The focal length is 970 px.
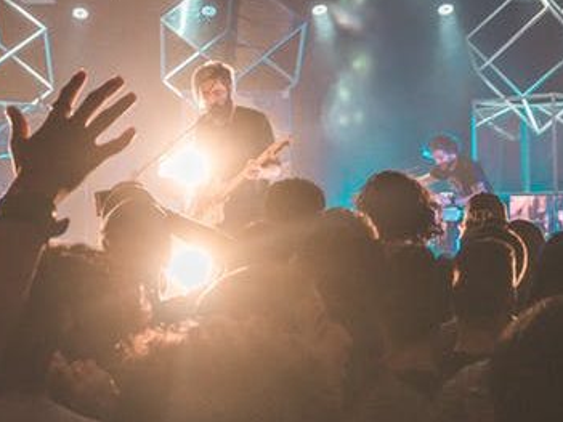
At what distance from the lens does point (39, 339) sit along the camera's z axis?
2.03m

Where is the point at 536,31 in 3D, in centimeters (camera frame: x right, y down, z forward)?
(423, -298, 1590)

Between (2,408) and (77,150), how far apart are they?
71cm

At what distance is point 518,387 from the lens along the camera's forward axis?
65.0 inches

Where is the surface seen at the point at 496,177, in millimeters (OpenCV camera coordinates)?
(3693, -589, 16660)

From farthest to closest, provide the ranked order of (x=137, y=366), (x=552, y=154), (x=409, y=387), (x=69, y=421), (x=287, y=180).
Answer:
1. (x=552, y=154)
2. (x=287, y=180)
3. (x=409, y=387)
4. (x=69, y=421)
5. (x=137, y=366)

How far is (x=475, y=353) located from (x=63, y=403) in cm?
129

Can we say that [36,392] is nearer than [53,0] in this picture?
Yes

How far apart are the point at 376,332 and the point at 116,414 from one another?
125 centimetres

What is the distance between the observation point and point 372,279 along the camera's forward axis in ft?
8.87

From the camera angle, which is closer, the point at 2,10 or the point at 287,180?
the point at 287,180

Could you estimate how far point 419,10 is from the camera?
632 inches

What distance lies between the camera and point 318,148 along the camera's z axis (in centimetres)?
1633

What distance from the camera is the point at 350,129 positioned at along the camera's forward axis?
16391mm

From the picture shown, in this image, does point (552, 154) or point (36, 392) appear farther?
point (552, 154)

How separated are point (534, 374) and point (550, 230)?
12005mm

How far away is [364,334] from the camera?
2.70 m

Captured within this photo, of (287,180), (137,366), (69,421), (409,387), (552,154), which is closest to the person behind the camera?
(137,366)

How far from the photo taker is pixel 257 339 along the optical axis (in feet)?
5.11

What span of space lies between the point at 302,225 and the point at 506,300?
0.71 metres

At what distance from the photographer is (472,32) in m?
15.6

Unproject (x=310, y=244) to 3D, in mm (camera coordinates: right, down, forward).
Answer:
(84, 96, 2829)

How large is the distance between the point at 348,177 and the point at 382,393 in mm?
14045
